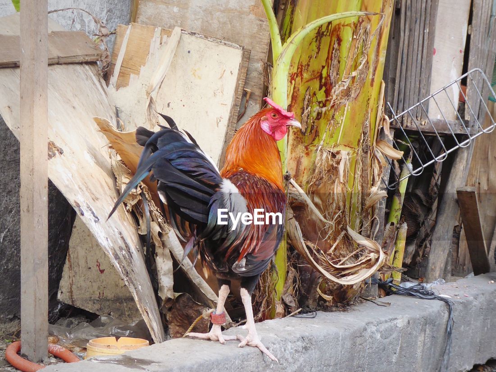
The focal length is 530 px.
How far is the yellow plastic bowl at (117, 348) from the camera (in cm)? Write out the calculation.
Endpoints: (86, 349), (148, 341)
Real size ≈ 30.3 cm
Apparent size = sqrt((148 - 86)^2 + (349 - 341)^2) = 63 px
Distance from the camera = focal length * real size / apparent size = 530 * 30.3 / 63 = 254.9 cm
